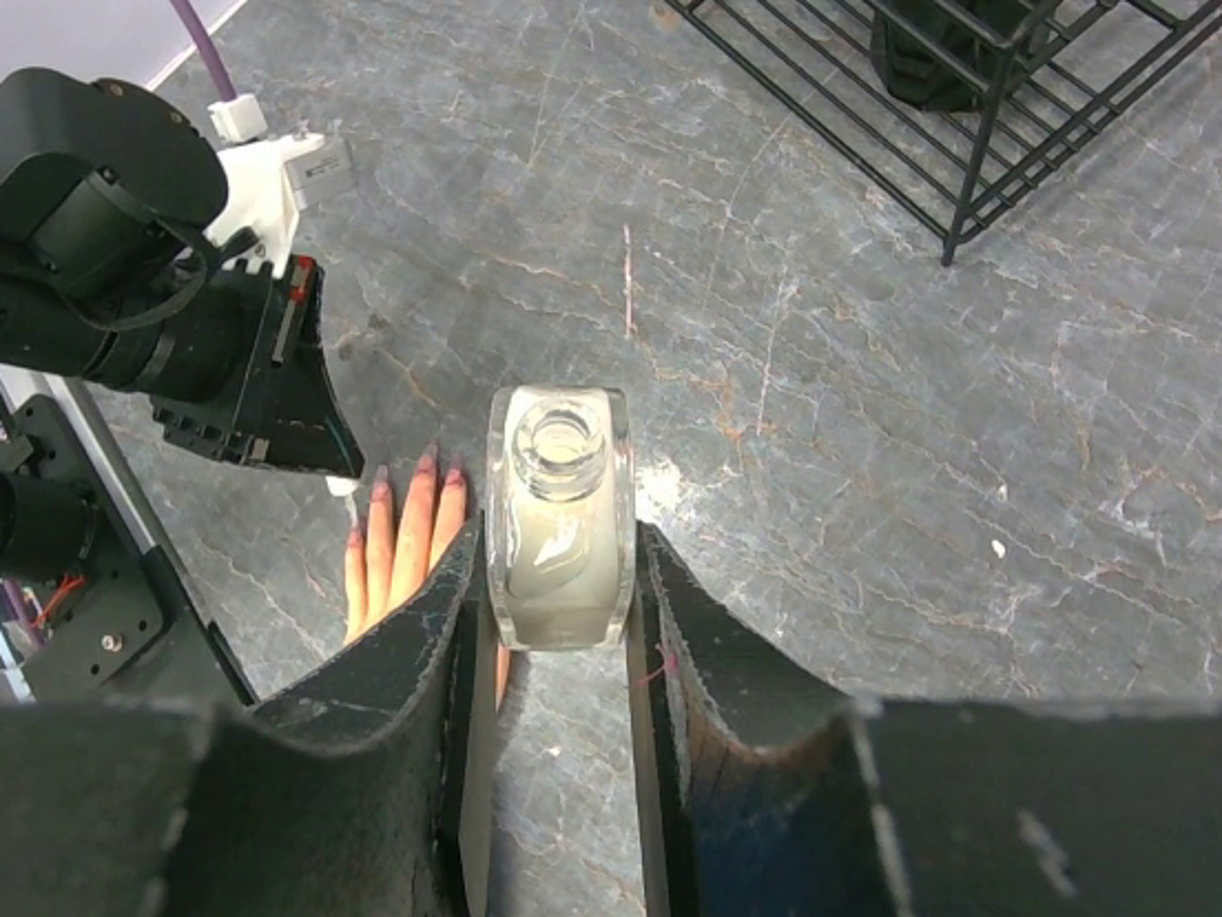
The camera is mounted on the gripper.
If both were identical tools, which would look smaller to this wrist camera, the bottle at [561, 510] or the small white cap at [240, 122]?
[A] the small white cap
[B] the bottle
A
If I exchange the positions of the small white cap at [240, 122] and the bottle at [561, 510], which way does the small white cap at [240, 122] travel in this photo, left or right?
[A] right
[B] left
A
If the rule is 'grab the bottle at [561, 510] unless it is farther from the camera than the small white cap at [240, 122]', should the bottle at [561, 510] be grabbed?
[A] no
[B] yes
B
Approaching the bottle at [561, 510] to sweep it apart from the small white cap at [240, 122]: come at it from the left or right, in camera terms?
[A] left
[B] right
A
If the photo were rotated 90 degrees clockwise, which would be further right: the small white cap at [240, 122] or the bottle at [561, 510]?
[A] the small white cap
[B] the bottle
A
